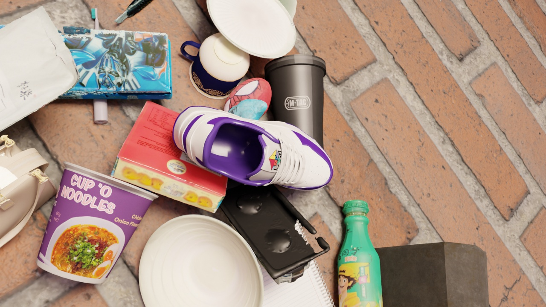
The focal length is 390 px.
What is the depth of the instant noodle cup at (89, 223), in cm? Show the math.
Edges: (112, 177), (75, 281)
True size parallel to the image plane ≈ 13.6 cm
Size in pixels = √((112 - 75)² + (281 - 177)²) = 110 px
Depth = focal length × true size / size in pixels = 390 × 13.6 / 110 = 48.2 cm
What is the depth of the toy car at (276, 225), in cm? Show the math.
Edges: (228, 180), (305, 268)
True size parallel to the image plane ≈ 16.8 cm
Size in pixels = √((305 - 228)² + (268 - 180)²) = 117 px
Depth = focal length × true size / size in pixels = 390 × 16.8 / 117 = 56.0 cm
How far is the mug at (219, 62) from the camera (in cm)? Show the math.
Edges: (182, 43), (238, 84)
True size parallel to the image plane ≈ 11.0 cm
Size in pixels = √((238 - 182)² + (84 - 43)²) = 69 px
Depth = focal length × true size / size in pixels = 390 × 11.0 / 69 = 62.2 cm
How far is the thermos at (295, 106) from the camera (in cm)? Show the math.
Edges: (319, 57), (320, 146)
True size parallel to the image plane ≈ 14.8 cm
Size in pixels = √((320 - 319)² + (146 - 57)²) = 89 px
Depth = focal length × true size / size in pixels = 390 × 14.8 / 89 = 64.9 cm
